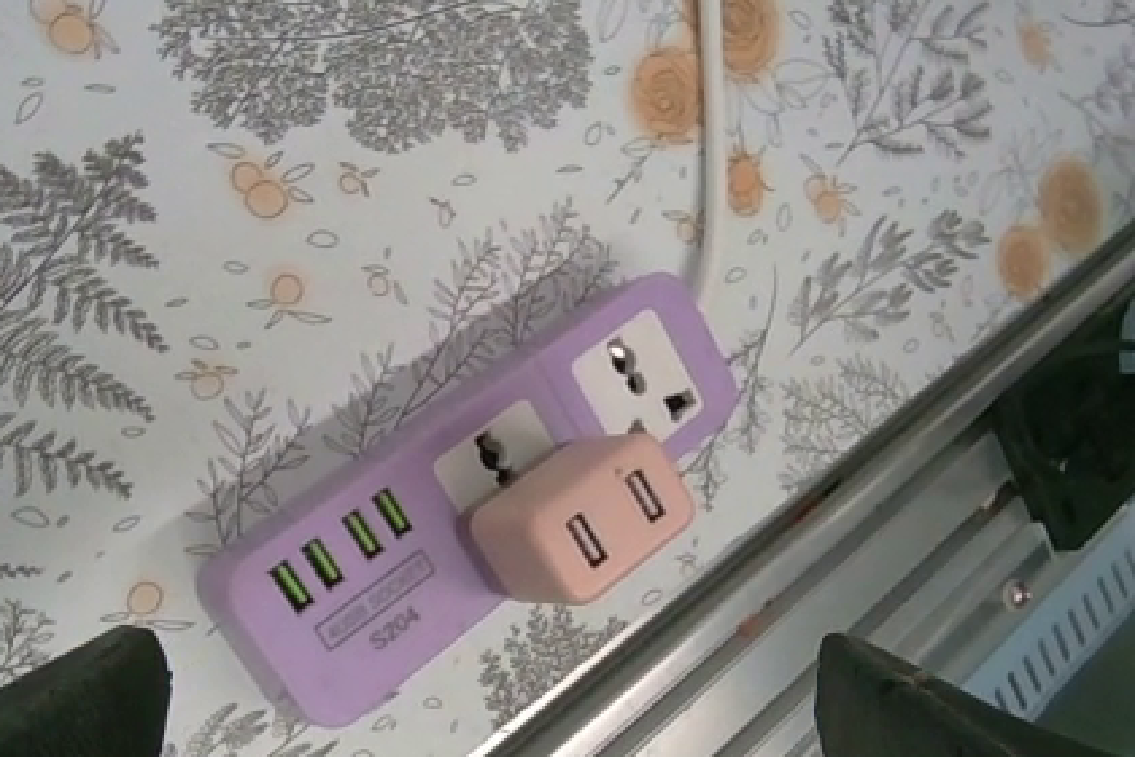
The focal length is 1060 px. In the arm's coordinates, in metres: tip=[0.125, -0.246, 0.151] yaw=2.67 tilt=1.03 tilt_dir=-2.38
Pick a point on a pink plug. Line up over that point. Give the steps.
Pink plug: at (605, 502)
Spot straight below the gripper: (265, 629)
Offset right in the image ≈ 0.063 m
Offset up in the image ≈ 0.028 m
Image right, in the arm's axes = (cos(yaw), sin(yaw)) = (cos(2.67), sin(2.67)) = (-0.891, 0.454)
Image up, in the arm's axes = (-sin(yaw), cos(yaw)) = (-0.454, -0.891)
Move = offset right × image right + offset up × image up = 0.063 × (-0.891, 0.454) + 0.028 × (-0.454, -0.891) = (-0.069, 0.004) m
Goal = tip + move = (0.125, -0.246) + (-0.069, 0.004) = (0.056, -0.242) m
Length of the move = √((-0.069)² + 0.004²) = 0.069 m
Lined up to begin with (within 0.02 m)? 0.069 ≥ 0.02, so no
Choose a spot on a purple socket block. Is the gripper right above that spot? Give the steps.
Purple socket block: at (330, 658)
Spot straight below the gripper: (265, 629)
Offset right in the image ≈ 0.016 m
Offset up in the image ≈ -0.007 m
Image right, in the arm's axes = (cos(yaw), sin(yaw)) = (cos(2.67), sin(2.67)) = (-0.891, 0.454)
Image up, in the arm's axes = (-sin(yaw), cos(yaw)) = (-0.454, -0.891)
Move = offset right × image right + offset up × image up = 0.016 × (-0.891, 0.454) + (-0.007) × (-0.454, -0.891) = (-0.011, 0.014) m
Goal = tip + move = (0.125, -0.246) + (-0.011, 0.014) = (0.114, -0.232) m
Length of the move = √((-0.011)² + 0.014²) = 0.018 m
Lined up (within 0.02 m)? 0.018 < 0.02, so yes
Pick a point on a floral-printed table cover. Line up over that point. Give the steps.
Floral-printed table cover: at (71, 206)
Spot straight below the gripper: (265, 629)
Offset right in the image ≈ -0.043 m
Offset up in the image ≈ 0.103 m
Image right, in the arm's axes = (cos(yaw), sin(yaw)) = (cos(2.67), sin(2.67)) = (-0.891, 0.454)
Image up, in the arm's axes = (-sin(yaw), cos(yaw)) = (-0.454, -0.891)
Move = offset right × image right + offset up × image up = -0.043 × (-0.891, 0.454) + 0.103 × (-0.454, -0.891) = (-0.008, -0.111) m
Goal = tip + move = (0.125, -0.246) + (-0.008, -0.111) = (0.117, -0.357) m
Length of the move = √((-0.008)² + (-0.111)²) = 0.111 m
Lined up to begin with (within 0.02 m)? 0.111 ≥ 0.02, so no
